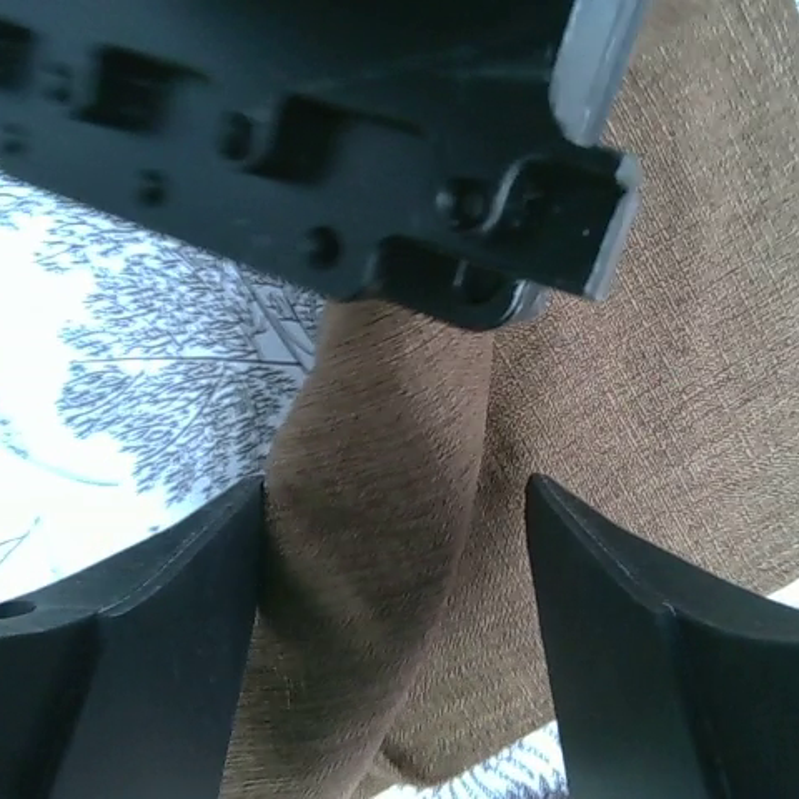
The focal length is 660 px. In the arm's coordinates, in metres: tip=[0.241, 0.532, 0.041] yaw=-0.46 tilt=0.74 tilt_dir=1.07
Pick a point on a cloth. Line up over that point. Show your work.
Cloth: pixel (738, 408)
Spot straight below the gripper: (397, 490)
Gap right in the picture ≈ 0.087 m
Gap up in the picture ≈ 0.015 m
Picture right, in the arm's axes = (cos(yaw), sin(yaw)) = (cos(-0.46), sin(-0.46)) = (0.896, -0.444)
Picture up, in the arm's axes = (-sin(yaw), cos(yaw)) = (0.444, 0.896)
Move = gap right · picture right + gap up · picture up = 0.087 · (0.896, -0.444) + 0.015 · (0.444, 0.896) = (0.085, -0.025) m
Target = tip + move = (0.241, 0.532) + (0.085, -0.025) = (0.326, 0.507) m
Distance to move = √(0.085² + (-0.025)²) = 0.089 m
Lined up before moving (within 0.02 m)? 0.089 ≥ 0.02, so no
